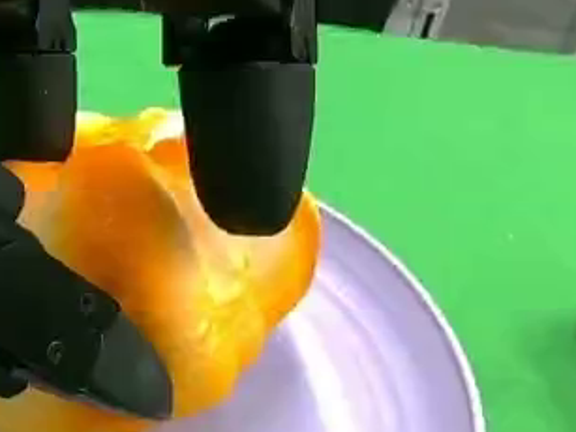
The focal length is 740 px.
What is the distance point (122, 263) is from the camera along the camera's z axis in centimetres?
13.9

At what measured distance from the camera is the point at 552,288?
306 millimetres

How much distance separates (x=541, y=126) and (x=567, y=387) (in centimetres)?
22.8

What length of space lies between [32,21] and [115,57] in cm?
26.3

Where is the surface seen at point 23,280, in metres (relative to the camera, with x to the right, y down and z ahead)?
(-0.036, 0.009, 0.098)

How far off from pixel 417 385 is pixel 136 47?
0.893ft

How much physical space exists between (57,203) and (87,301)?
0.040 meters

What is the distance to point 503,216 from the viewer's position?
0.346m

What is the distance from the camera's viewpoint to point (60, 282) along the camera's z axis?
10.4 centimetres

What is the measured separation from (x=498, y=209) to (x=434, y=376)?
0.491 ft

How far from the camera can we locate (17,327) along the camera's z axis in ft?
0.320

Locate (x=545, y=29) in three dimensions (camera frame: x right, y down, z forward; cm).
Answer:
(107.3, -79.1, 315.9)

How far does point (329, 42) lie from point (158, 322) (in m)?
0.386

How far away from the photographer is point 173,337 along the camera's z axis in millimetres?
140

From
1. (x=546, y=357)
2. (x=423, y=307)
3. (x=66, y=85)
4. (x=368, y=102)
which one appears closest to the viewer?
(x=66, y=85)

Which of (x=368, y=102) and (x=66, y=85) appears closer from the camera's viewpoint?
(x=66, y=85)

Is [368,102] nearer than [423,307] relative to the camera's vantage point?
No

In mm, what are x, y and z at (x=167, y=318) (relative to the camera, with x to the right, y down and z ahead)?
(-23, 19, 139)

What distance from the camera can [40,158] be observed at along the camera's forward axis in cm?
15.3

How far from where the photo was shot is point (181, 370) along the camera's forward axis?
142mm

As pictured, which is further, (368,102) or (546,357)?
(368,102)

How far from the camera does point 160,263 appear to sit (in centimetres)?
14.1

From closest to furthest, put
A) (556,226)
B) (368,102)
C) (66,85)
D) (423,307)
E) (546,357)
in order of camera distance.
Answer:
(66,85)
(423,307)
(546,357)
(556,226)
(368,102)
